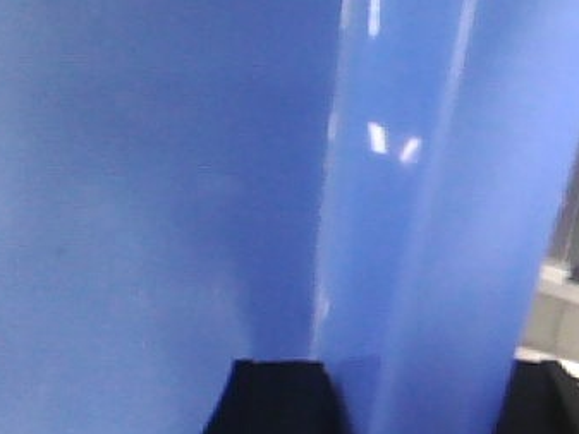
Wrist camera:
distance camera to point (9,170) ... 20.2 centimetres
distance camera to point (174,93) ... 20.0 centimetres
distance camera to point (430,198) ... 9.5 centimetres
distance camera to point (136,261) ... 19.4 centimetres
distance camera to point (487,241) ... 9.2 centimetres
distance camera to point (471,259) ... 9.2 centimetres
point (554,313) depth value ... 25.5 centimetres
